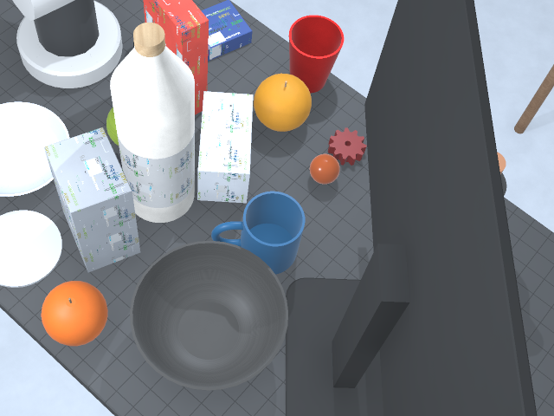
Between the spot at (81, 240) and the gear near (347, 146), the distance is fifteen inches.
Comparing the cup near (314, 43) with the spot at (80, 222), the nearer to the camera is the spot at (80, 222).
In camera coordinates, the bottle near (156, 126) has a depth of thirty-three inches.
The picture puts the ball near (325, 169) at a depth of forty-one inches.
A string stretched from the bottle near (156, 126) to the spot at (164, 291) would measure nine inches.
